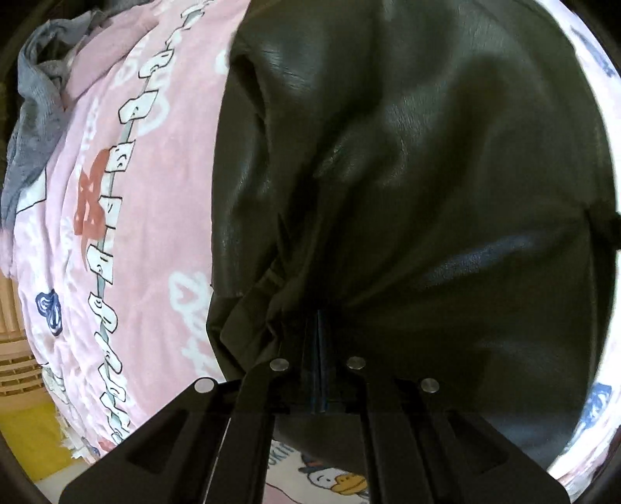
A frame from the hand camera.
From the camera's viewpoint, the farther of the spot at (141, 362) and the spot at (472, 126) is the spot at (141, 362).
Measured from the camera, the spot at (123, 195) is 0.188m away.
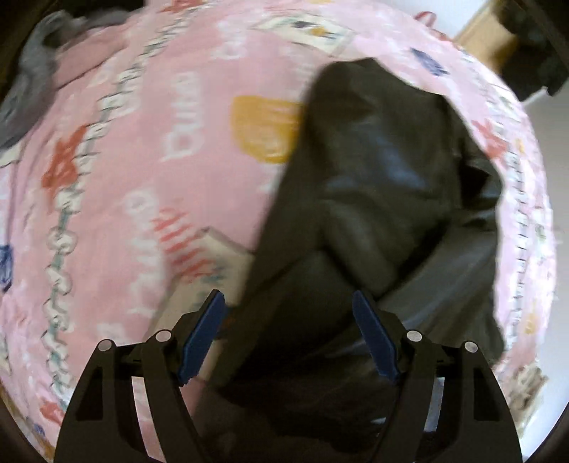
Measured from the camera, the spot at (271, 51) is 0.290m away.
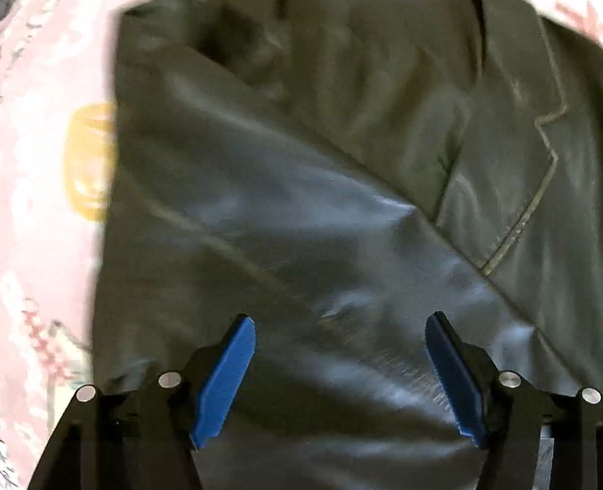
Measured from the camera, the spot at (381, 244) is 0.186m away.
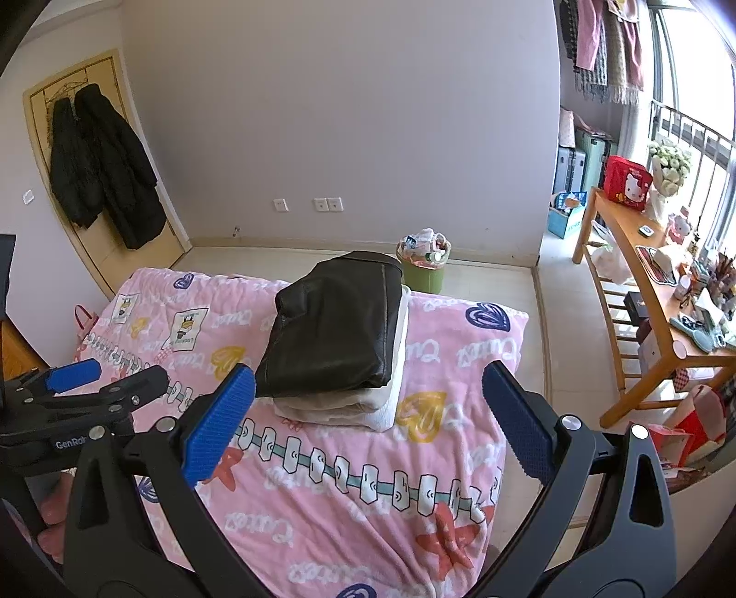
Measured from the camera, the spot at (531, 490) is 0.656m away.
